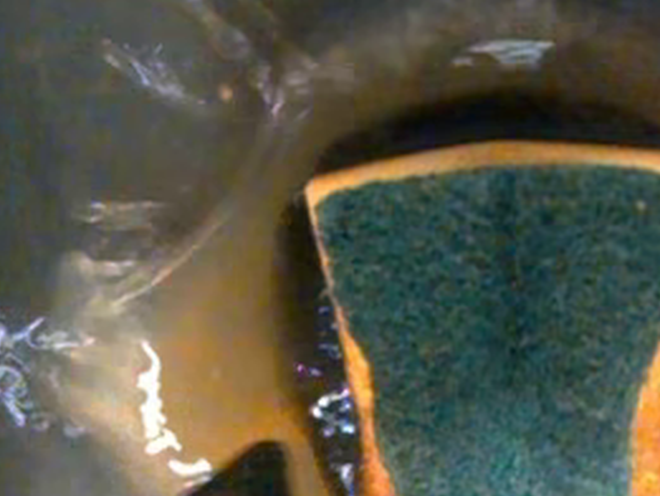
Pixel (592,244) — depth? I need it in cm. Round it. about 10 centimetres
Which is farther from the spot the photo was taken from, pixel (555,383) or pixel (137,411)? pixel (137,411)
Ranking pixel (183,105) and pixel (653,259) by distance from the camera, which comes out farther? pixel (183,105)
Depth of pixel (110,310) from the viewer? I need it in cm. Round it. about 14 centimetres
